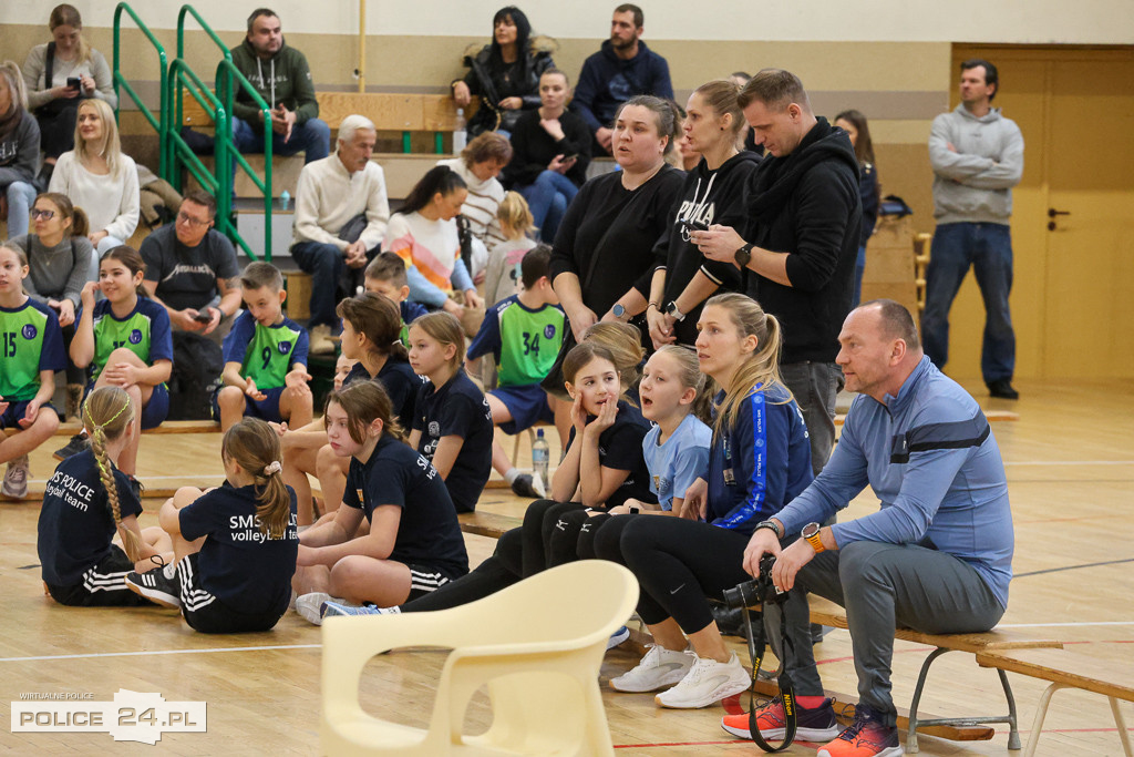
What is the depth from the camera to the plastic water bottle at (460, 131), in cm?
2098.4
